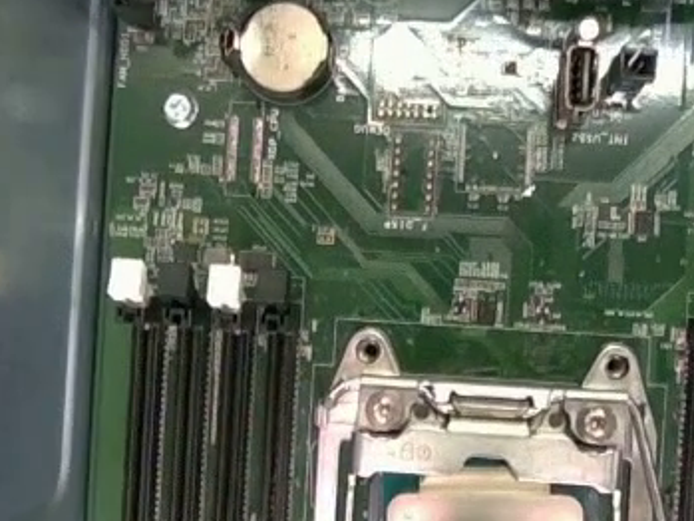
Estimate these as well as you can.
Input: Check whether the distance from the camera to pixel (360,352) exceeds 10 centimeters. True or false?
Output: true
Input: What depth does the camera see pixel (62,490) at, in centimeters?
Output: About 17.5 centimeters from the camera.
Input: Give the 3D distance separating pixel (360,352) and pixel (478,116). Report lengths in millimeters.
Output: Estimated: 60 millimeters.
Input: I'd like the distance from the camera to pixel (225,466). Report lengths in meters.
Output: Around 0.177 meters.
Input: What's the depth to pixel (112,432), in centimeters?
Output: Maybe 18.1 centimeters.
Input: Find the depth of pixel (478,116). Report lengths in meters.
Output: 0.180 meters from the camera.
